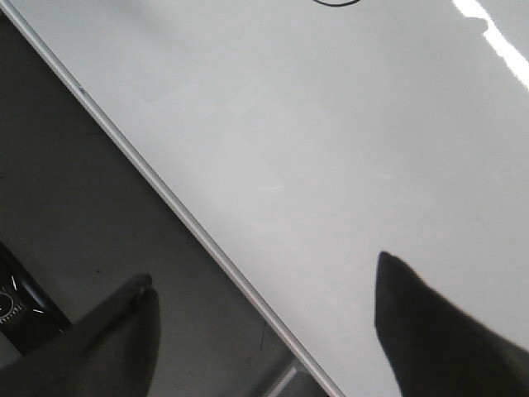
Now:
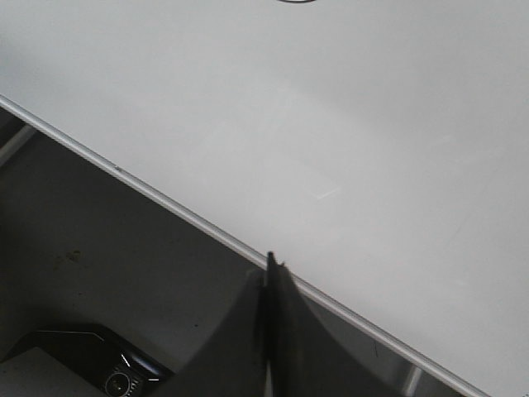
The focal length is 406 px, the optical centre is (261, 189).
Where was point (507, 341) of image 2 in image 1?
[384, 361]
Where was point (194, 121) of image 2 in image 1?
[178, 72]
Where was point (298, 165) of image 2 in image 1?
[263, 149]
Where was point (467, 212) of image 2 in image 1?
[392, 240]
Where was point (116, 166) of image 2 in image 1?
[80, 87]
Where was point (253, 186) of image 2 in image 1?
[213, 154]
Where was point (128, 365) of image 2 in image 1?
[15, 288]
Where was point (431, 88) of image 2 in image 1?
[403, 124]
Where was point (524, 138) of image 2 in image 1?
[461, 193]
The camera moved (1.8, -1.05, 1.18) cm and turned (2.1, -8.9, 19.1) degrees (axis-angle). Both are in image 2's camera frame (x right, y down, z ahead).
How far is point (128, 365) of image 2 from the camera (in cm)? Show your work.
In image 1: (15, 288)
Lens distortion: small
With the camera's turn undone = (15, 288) rotated by (-2.1, 8.9, -19.1) degrees = (135, 357)
Shift in y = 357 − 365 = -8 px, too small to triangulate
Estimated depth ≈ 93.1 cm
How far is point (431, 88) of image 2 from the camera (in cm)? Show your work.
In image 1: (403, 124)
Lens distortion: small
With the camera's turn undone = (403, 124) rotated by (-2.1, 8.9, -19.1) degrees = (447, 79)
Shift in x = 447 − 431 = 16 px
Pixels from centre = 447 − 261 = 186 px
Depth = (focal length × move right − pixels from centre × move ahead) / shift = (406 × 1.8 − 186 × 1.18) / 16 = (730.8 − 219.48) / 16 = 511.32 / 16 = 32.0 cm
